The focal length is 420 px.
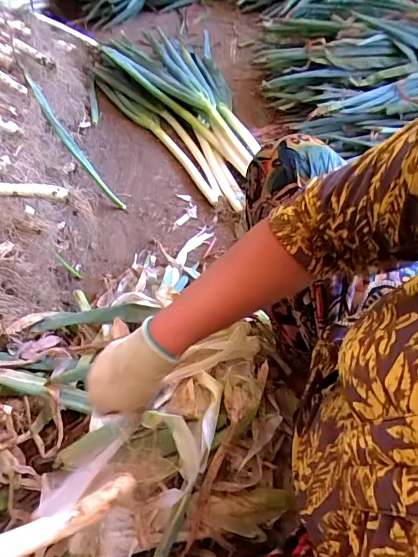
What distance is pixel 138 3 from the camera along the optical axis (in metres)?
1.614

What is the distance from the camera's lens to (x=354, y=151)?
116.0cm

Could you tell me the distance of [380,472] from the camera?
27.0 cm

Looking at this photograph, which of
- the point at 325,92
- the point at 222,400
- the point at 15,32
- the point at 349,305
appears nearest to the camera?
the point at 349,305

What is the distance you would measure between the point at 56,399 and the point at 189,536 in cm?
26.3

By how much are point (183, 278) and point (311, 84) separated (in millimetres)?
739

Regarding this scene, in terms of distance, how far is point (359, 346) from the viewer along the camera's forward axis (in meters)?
0.316

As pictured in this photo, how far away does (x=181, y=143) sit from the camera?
1216 millimetres

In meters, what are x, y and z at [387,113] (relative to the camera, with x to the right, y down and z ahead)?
(0.496, -0.461, 1.166)

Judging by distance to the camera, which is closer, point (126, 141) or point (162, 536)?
point (162, 536)

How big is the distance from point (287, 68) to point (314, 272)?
105.4cm

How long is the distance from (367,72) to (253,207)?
921mm

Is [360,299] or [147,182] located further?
[147,182]

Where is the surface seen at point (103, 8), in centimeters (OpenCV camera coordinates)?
(-44.5, -113.9, 176.7)

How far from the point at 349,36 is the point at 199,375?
3.795ft

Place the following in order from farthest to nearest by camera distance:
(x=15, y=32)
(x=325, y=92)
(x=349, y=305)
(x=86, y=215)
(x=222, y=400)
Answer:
1. (x=325, y=92)
2. (x=15, y=32)
3. (x=86, y=215)
4. (x=222, y=400)
5. (x=349, y=305)

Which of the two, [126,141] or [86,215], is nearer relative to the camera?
[86,215]

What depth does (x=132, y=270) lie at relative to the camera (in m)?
0.919

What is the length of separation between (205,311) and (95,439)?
0.284 m

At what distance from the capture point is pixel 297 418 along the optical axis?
0.520m

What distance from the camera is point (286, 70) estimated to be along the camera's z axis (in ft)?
4.108

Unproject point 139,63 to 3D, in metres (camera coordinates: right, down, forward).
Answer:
(-0.219, -0.677, 1.319)

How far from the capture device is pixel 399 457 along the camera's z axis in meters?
0.253
